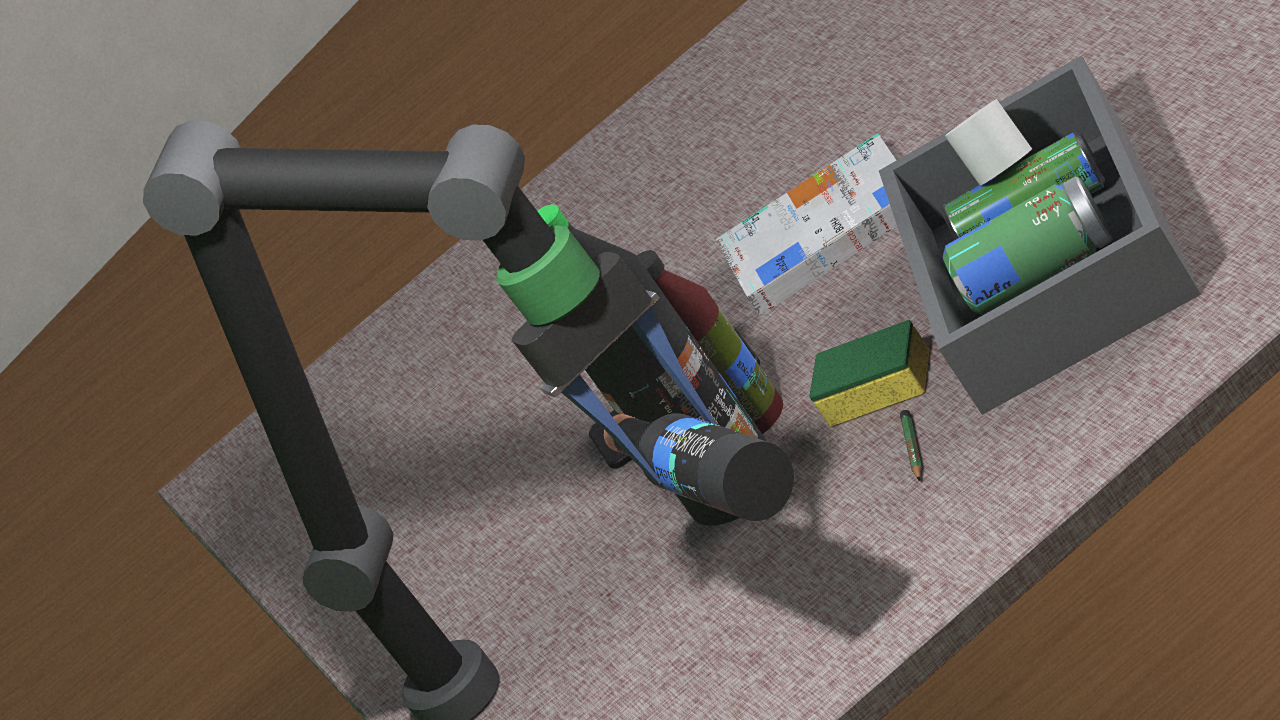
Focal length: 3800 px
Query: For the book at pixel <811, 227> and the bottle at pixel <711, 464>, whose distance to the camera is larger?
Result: the book
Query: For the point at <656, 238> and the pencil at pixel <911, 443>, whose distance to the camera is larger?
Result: the point at <656, 238>
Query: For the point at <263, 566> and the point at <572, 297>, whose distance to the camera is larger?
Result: the point at <263, 566>
